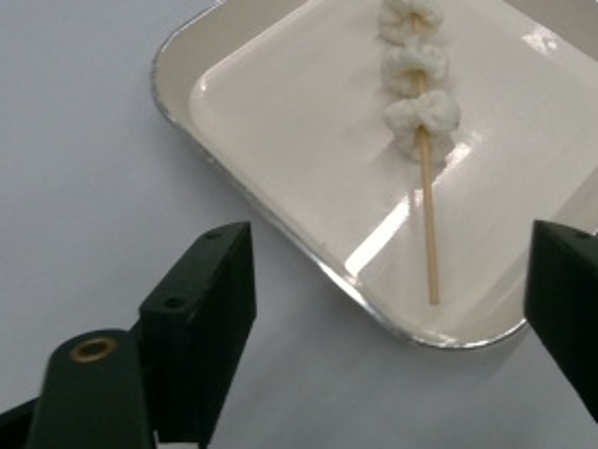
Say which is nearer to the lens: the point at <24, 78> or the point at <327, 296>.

The point at <327, 296>.

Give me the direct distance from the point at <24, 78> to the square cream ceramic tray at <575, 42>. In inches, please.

8.5 inches.

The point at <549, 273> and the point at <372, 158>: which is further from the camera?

The point at <372, 158>.

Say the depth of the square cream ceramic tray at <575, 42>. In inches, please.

7.1 inches.

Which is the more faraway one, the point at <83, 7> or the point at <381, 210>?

The point at <83, 7>.

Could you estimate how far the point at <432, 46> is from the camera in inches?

6.7 inches.

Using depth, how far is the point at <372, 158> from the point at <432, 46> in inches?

1.9 inches.

